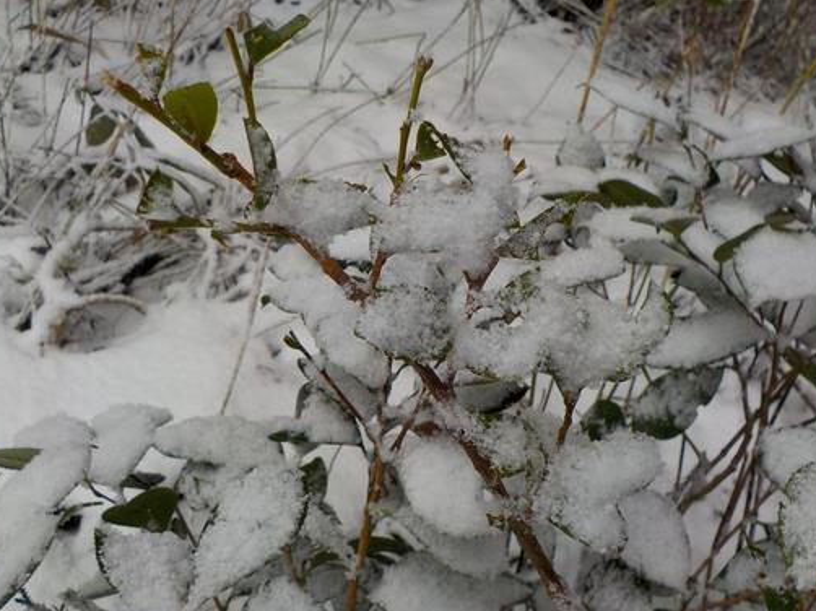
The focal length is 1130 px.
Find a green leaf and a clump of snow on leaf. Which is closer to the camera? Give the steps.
Green leaf: pixel (262, 163), depth ~ 44.8 cm
Clump of snow on leaf: pixel (23, 524), depth ~ 50.5 cm
Compare the depths: 44.8 < 50.5
Answer: green leaf
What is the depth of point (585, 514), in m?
0.50
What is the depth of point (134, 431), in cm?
58.8
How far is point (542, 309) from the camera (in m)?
0.46
